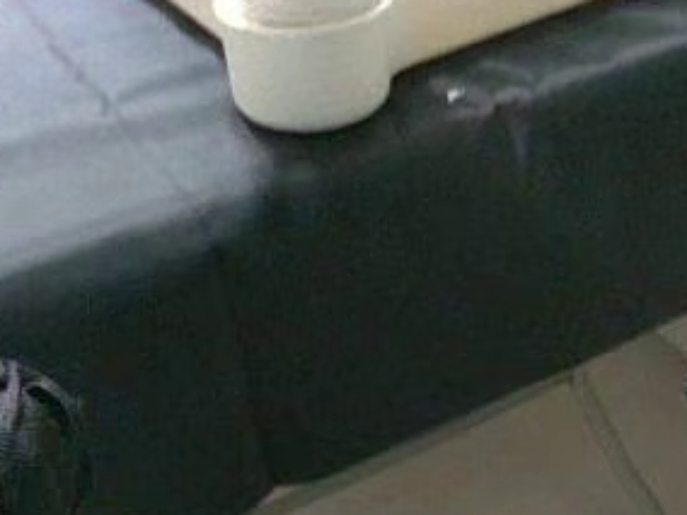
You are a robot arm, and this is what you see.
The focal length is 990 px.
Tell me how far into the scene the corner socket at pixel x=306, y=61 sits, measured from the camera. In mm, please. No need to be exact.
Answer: 294mm
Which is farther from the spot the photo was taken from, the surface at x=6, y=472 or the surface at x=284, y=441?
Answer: the surface at x=284, y=441
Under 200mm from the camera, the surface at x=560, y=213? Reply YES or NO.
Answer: NO
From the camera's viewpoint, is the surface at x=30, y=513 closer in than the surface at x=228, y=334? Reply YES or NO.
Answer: YES
